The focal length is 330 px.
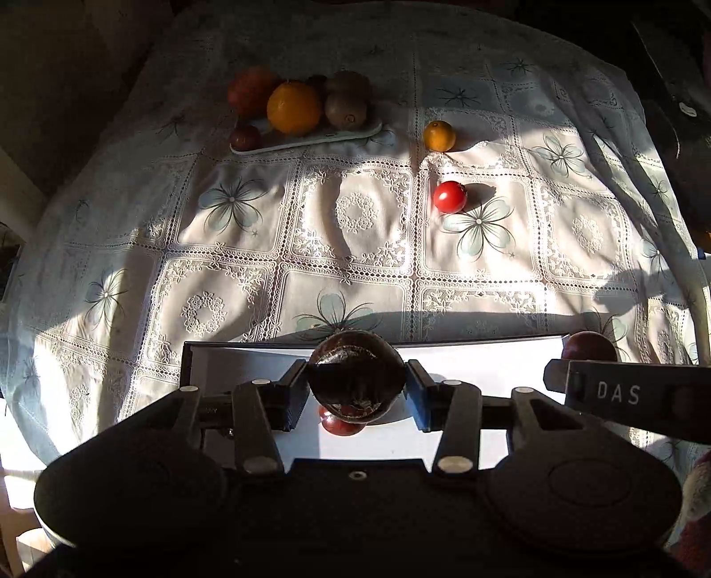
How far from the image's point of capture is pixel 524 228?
310mm

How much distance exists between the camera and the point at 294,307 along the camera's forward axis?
31.0 cm

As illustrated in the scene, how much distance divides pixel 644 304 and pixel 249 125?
51.2 cm

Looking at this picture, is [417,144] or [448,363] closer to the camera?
[448,363]

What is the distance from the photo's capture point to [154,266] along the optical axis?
308mm

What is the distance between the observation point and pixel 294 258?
31.9 cm

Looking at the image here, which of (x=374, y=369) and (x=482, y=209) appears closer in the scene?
(x=374, y=369)

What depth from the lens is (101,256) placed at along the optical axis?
310mm

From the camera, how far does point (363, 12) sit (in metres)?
0.56

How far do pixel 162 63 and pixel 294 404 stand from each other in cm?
71.4

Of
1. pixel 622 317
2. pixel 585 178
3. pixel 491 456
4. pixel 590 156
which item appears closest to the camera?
pixel 491 456

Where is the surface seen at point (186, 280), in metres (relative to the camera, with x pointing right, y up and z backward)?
(-0.173, 0.010, -0.302)

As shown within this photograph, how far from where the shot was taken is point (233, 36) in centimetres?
48.9

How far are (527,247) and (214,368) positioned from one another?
0.33 m

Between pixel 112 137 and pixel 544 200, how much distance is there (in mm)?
637

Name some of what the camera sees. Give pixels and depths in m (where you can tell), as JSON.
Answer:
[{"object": "white rectangular tray", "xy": [480, 363], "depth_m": 0.271}, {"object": "small orange", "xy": [439, 135], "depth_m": 0.339}, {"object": "loose red tomato", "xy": [449, 196], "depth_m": 0.316}, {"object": "red fruit", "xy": [340, 426]}, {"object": "pale plate", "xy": [310, 138], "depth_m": 0.367}]

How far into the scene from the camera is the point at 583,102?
462 millimetres

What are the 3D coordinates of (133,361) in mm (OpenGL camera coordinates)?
(-228, -72, -275)
